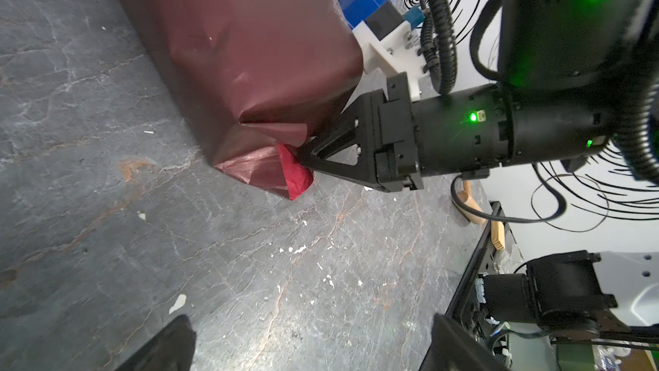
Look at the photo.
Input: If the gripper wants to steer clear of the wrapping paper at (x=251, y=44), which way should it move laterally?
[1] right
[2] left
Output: 1
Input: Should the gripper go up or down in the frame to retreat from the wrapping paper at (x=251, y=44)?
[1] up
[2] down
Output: 2
